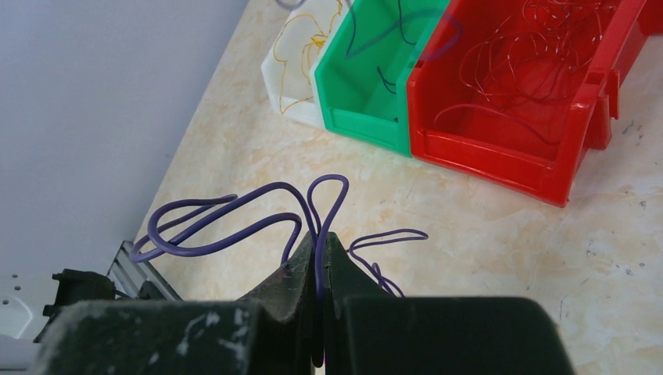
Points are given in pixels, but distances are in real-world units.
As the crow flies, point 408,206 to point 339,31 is nineteen centimetres.
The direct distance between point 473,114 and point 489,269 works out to thirteen centimetres.
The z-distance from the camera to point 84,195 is sixty-eight centimetres.
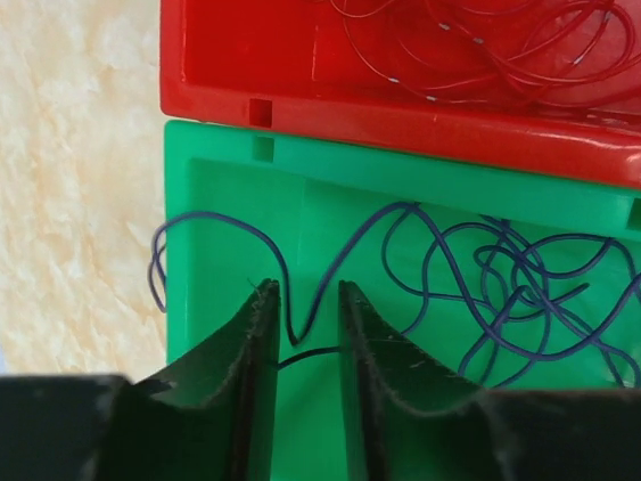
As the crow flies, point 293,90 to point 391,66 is six centimetres.
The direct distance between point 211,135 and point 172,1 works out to four centimetres.
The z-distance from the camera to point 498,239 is eighteen centimetres.
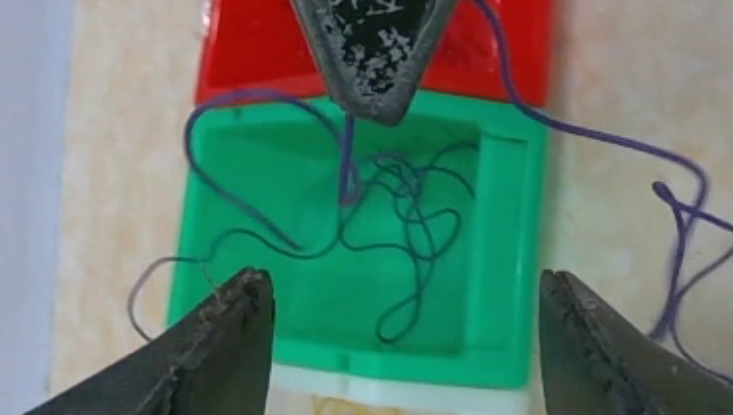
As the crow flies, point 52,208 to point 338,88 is fifty-nine centimetres.
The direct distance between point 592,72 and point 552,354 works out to twenty-eight centimetres.
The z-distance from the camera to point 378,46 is fifteen centimetres.
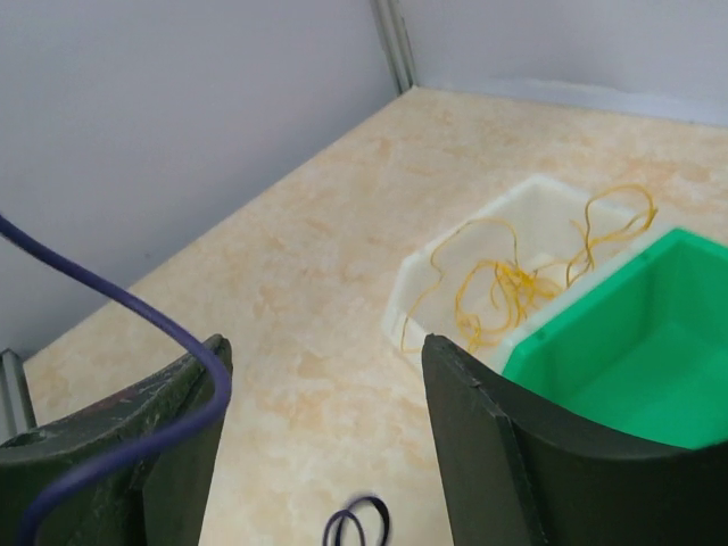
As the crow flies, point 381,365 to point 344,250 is seventeen centimetres.
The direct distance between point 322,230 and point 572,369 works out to thirty-five centimetres.
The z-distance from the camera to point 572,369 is thirty-three centimetres.
